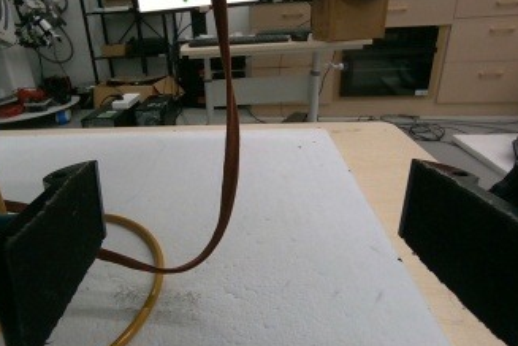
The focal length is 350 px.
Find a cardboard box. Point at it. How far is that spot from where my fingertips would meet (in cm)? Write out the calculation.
Where the fingertips would meet: at (242, 183), depth ≈ 11.2 cm
Cardboard box: at (347, 15), depth ≈ 139.4 cm
Ahead = object depth - fingertip depth = 139.4 - 11.2 = 128.2 cm
Right of the fingertips ≈ 53.0 cm
Down from the fingertips ≈ -60.8 cm
Total distance = sqrt(ahead^2 + right^2 + down^2) = sqrt(128.2^2 + 53.0^2 + (-60.8)^2) = 151.5 cm
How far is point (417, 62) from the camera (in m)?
2.57
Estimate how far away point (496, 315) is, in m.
0.07
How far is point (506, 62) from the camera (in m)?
2.40
